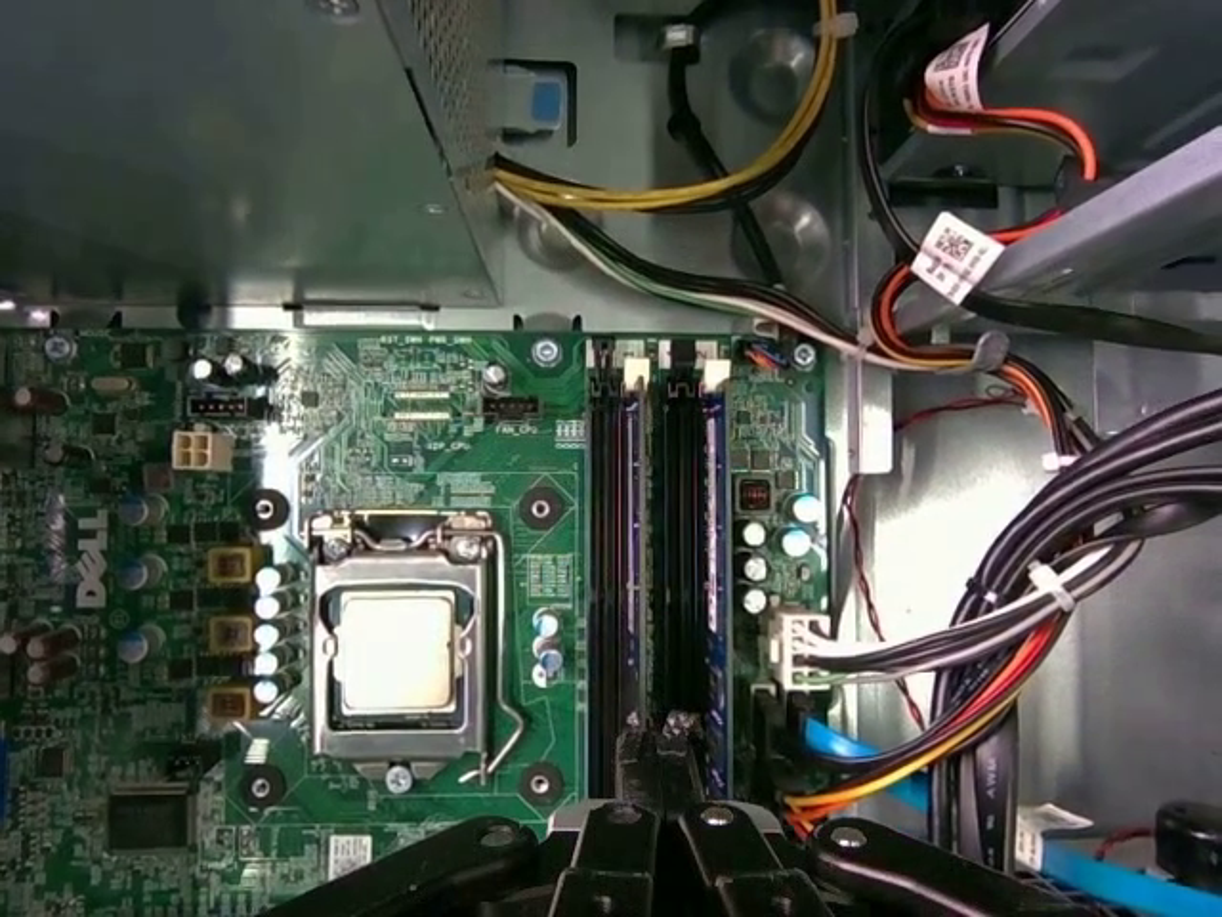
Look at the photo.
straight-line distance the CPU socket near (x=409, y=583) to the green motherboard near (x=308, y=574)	0.03m
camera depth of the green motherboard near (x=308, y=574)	0.20m
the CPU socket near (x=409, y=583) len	0.07m
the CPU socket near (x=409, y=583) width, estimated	0.05m
